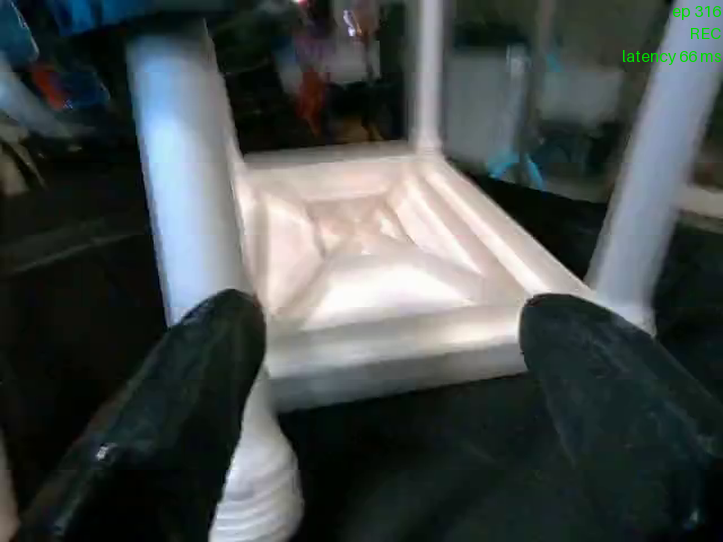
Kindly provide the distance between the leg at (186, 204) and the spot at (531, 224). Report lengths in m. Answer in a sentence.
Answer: They're about 0.449 m apart.
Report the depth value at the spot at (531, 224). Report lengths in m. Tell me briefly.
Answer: Approximately 0.535 m.
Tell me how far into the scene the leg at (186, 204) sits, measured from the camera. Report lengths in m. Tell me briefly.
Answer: 0.182 m or so.
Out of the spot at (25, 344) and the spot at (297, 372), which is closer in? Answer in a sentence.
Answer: It's the spot at (297, 372).
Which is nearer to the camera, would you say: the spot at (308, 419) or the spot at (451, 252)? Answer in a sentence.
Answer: Pretty sure it's the spot at (308, 419).
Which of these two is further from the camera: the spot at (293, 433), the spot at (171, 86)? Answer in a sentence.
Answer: That would be the spot at (293, 433).
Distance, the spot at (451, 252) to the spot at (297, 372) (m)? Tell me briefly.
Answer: 0.205 m
